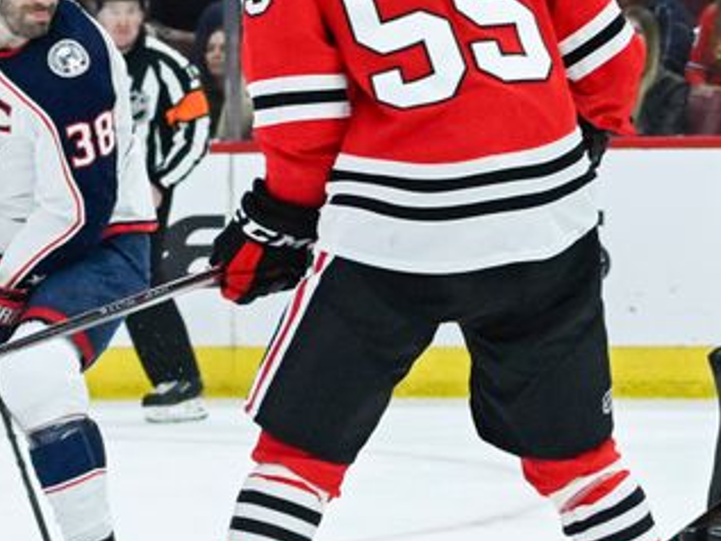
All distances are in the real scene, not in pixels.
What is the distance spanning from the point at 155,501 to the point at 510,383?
5.64m

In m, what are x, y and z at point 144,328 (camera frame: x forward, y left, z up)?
(15.86, 0.61, -0.16)

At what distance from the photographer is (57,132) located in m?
9.00

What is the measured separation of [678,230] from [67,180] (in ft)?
25.8

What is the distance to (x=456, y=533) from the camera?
1127cm

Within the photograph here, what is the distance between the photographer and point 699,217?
1671 cm

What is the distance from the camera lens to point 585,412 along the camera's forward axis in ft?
22.4

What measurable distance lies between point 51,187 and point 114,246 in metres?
0.36

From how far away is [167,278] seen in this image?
675 inches

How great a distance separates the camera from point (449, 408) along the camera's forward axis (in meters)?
16.5

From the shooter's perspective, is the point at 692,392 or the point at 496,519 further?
the point at 692,392

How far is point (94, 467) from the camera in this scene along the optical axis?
29.4ft

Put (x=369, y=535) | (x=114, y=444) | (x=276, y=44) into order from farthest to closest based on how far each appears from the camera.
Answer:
(x=114, y=444), (x=369, y=535), (x=276, y=44)

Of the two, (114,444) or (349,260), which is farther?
(114,444)

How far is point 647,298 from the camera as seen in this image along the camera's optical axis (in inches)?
663

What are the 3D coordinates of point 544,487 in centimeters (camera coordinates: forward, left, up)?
(698, -23, -27)

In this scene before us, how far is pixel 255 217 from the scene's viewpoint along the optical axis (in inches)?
266

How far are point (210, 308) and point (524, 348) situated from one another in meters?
10.5

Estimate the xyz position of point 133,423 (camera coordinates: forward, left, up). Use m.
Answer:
(15.79, 0.64, -0.43)

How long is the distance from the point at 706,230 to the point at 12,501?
15.7 feet

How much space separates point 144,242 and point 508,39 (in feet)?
9.30

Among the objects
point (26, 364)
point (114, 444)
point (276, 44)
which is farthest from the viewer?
point (114, 444)
